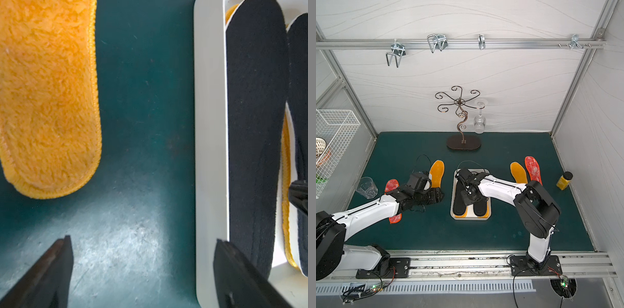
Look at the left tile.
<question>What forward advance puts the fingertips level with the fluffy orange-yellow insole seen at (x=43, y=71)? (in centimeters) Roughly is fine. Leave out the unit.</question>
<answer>6</answer>
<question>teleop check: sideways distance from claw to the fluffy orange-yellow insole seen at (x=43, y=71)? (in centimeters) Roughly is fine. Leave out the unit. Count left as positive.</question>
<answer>6</answer>
